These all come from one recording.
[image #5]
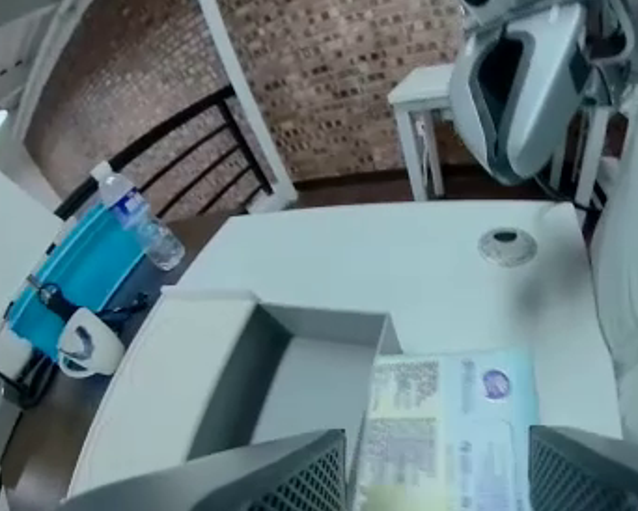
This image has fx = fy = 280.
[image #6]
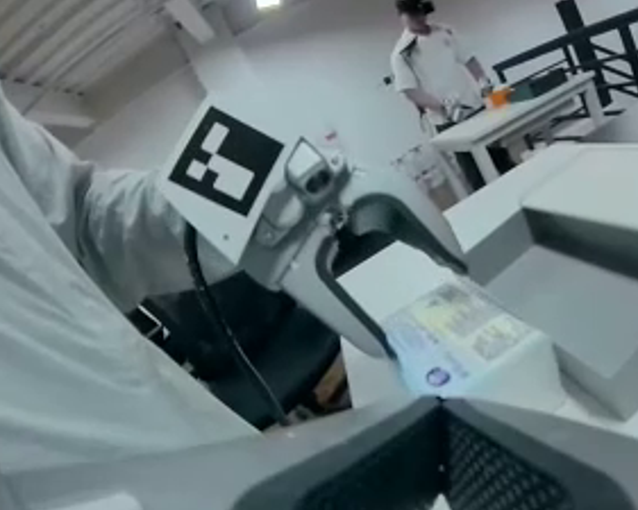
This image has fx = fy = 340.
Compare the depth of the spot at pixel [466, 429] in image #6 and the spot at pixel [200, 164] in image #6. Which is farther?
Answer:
the spot at pixel [200, 164] in image #6
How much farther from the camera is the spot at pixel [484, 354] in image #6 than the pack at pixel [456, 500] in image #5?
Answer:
11.5 centimeters
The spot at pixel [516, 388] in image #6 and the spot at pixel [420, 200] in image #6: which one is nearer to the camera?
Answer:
the spot at pixel [516, 388] in image #6
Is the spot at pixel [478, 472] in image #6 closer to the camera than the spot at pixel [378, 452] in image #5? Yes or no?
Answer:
yes
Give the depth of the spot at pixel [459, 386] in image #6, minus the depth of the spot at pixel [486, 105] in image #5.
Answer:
4.4 centimeters
